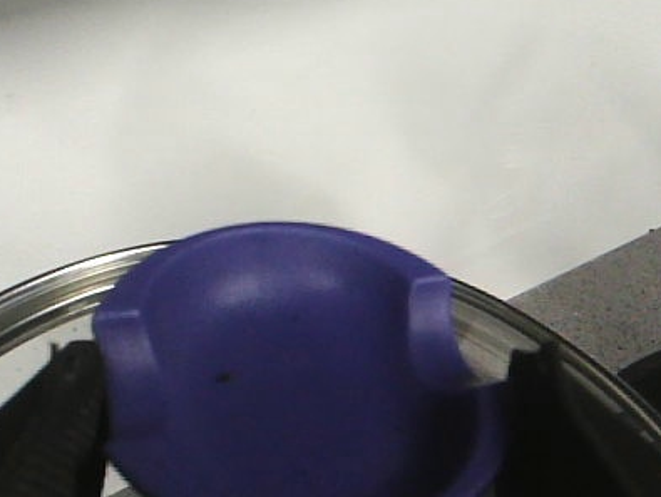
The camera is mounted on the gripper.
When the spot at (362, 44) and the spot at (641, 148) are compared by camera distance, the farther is the spot at (641, 148).
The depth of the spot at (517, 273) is 55.2 centimeters.
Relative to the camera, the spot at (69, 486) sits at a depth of 9.9 centimeters.
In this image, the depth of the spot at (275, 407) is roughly 12.5 centimeters.
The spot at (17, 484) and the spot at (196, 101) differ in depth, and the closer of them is the spot at (17, 484).
